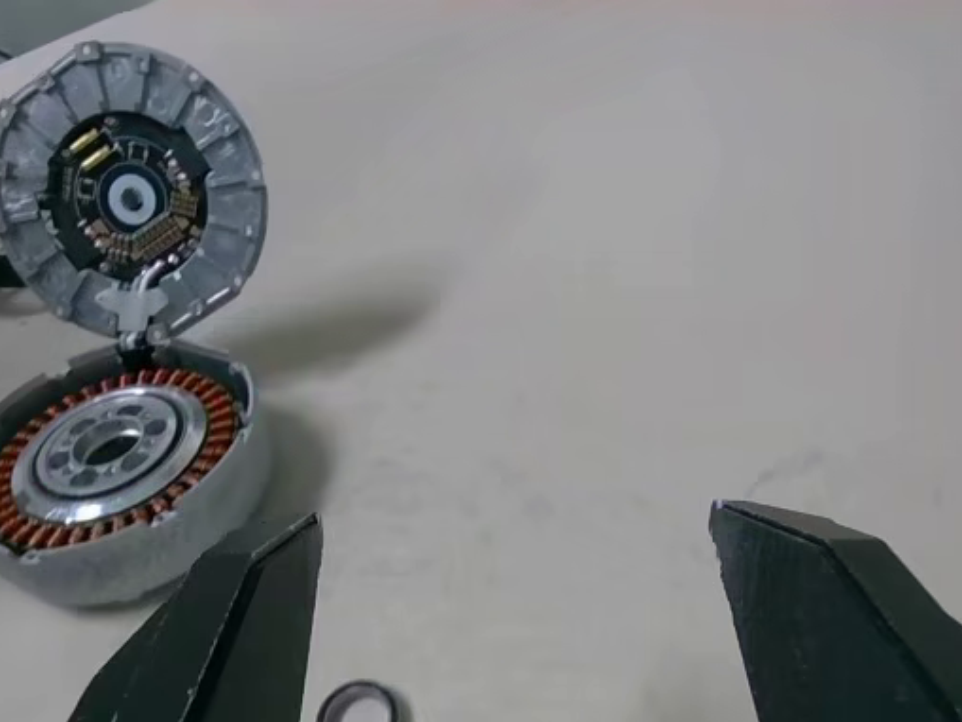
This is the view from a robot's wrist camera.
Q1. Planning a pinch grasp: is the lid narrower than the 4.1 centimeters finger gap? Format: JSON
A1. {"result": false}

Q2. Camera distance of the lid in cm? Roughly is fine. Format: JSON
A2. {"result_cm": 24}

